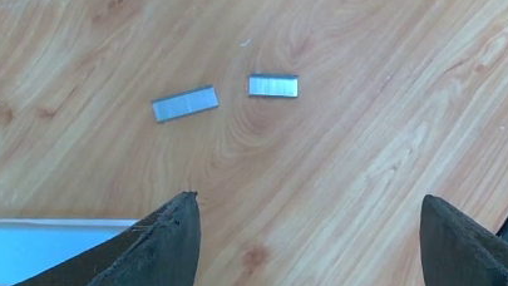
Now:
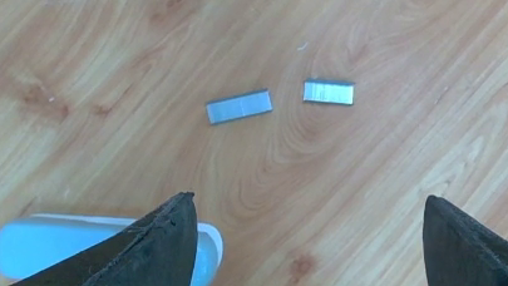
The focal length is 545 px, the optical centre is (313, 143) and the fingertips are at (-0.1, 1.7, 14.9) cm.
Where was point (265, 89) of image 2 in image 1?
[210, 86]
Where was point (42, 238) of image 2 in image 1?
out of view
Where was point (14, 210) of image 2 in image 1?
out of view
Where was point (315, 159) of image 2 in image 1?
[263, 152]
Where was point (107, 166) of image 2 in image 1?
[55, 168]
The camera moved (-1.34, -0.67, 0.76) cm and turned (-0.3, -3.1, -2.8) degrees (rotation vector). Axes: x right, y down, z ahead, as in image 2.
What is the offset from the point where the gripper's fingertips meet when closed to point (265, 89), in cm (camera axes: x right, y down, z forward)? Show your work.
Match in image 1: (210, 86)
Lens distortion: small
Without the rotation = (210, 86) rotated by (0.3, 3.1, 2.8) degrees = (243, 79)
Shift in x = 243 - 265 = -22 px
Pixels from centre = 243 - 313 = -70 px
Depth = (focal length * move right - pixels from centre * move ahead) / shift = (545 * (-1.34) - (-70) * 0.76) / (-22) = (-730.3 - (-53.2)) / (-22) = -677.1 / (-22) = 30.8 cm
Right of the camera = (x - centre x) * depth / focal length = (265 - 313) * 30.8 / 545 = -2.7 cm
Down from the camera = (y - centre y) * depth / focal length = (89 - 143) * 30.8 / 545 = -3.1 cm
Offset = (right, down, depth) - fingertips = (-2.7, -3.1, 30.8) - (-0.1, 1.7, 14.9) = (-2.6, -4.8, 15.9) cm
Between the fingers? no
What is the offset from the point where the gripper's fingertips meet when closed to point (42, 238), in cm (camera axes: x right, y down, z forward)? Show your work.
Match in image 1: out of view, so can't triangulate
Depth ≈ 25.2 cm
Right of the camera ≈ -12.7 cm
Down from the camera ≈ 4.5 cm
Offset = (right, down, depth) - fingertips = (-12.7, 4.5, 25.2) - (-0.1, 1.7, 14.9) = (-12.6, 2.8, 10.3) cm
Between the fingers? no
